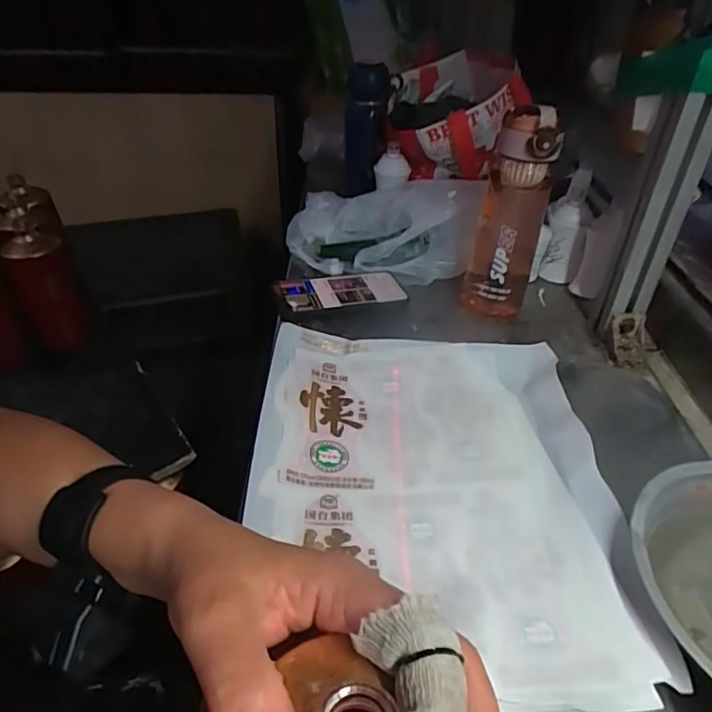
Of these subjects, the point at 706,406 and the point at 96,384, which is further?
the point at 96,384

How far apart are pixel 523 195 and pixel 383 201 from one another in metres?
0.260

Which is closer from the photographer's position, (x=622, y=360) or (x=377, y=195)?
(x=622, y=360)

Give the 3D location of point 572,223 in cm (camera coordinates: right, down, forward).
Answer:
(29.6, -18.1, 73.4)

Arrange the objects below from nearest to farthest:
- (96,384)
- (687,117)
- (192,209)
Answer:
(687,117) < (96,384) < (192,209)

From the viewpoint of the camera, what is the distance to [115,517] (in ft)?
0.895

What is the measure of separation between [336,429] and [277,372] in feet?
0.268

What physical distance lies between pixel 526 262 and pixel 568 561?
0.371 meters

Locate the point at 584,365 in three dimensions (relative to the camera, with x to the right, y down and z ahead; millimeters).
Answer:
(262, 11, 618)

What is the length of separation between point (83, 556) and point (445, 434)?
1.060 ft

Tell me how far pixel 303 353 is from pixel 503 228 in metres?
0.277

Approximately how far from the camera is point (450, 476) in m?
0.474

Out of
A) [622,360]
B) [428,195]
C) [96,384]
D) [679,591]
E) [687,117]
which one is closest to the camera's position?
[679,591]

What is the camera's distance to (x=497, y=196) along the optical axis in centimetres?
65.9

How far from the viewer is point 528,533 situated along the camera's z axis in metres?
0.422

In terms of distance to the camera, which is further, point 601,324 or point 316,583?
point 601,324

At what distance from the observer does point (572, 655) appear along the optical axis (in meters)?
0.343

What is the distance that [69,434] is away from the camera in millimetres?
353

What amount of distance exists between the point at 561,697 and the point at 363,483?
20.5 centimetres

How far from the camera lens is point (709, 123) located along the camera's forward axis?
495mm

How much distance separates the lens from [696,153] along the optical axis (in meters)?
0.503

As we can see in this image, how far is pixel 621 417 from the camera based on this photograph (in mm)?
580

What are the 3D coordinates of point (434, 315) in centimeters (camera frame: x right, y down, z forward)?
(10.2, -5.3, 69.7)
